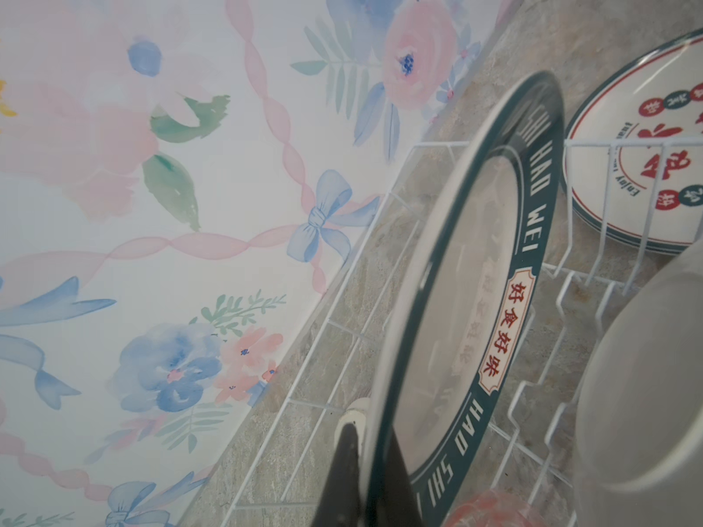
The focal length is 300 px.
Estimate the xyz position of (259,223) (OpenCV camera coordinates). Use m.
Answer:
(-0.129, -0.052, 0.427)

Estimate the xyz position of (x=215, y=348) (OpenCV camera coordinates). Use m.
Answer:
(-0.210, 0.124, 0.467)

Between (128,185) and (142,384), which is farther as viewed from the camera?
(142,384)

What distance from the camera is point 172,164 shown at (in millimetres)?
352

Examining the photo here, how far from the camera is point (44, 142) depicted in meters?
0.297

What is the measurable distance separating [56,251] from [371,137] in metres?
0.408

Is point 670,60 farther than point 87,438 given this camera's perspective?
No

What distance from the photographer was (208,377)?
480 millimetres

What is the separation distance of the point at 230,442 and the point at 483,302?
553 mm

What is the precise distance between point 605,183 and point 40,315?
608mm

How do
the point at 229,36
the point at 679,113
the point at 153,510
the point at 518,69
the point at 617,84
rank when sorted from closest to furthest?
the point at 679,113, the point at 617,84, the point at 229,36, the point at 518,69, the point at 153,510

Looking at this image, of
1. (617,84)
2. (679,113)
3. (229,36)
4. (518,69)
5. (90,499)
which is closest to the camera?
(679,113)

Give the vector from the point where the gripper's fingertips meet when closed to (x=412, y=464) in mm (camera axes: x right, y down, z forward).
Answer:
(26, 38, 46)

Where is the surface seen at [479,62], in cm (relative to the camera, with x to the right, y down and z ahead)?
(20.6, -30.1, 47.3)

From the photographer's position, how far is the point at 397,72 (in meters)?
0.441

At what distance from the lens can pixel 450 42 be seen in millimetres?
464

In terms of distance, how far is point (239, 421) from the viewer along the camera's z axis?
0.542 metres

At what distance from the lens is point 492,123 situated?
8.6 centimetres

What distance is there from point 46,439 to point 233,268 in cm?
30.9

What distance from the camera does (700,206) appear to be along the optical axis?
0.222 m

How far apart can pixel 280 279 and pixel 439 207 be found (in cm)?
42.4

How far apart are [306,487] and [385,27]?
0.585 m

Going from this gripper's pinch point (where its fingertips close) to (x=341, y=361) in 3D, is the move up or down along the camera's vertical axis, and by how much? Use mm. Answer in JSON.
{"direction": "down", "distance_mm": 79}

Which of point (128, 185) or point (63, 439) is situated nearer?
point (128, 185)

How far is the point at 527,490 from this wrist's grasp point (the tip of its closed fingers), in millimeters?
237

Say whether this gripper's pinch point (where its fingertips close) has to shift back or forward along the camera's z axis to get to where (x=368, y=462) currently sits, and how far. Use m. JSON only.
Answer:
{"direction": "back", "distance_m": 0.025}

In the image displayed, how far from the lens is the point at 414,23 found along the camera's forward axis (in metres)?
0.424
